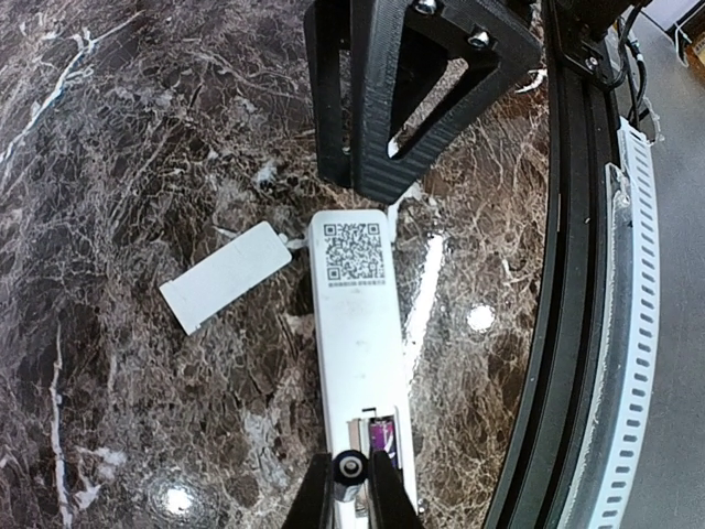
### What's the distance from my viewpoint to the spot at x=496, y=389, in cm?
approximately 18.3cm

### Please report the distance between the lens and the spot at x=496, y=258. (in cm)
approximately 20.2cm

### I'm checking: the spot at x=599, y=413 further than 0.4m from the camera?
no

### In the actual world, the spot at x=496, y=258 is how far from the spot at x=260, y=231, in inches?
approximately 5.1in

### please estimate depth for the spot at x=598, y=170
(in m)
approximately 0.238m

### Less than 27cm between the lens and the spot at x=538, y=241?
yes

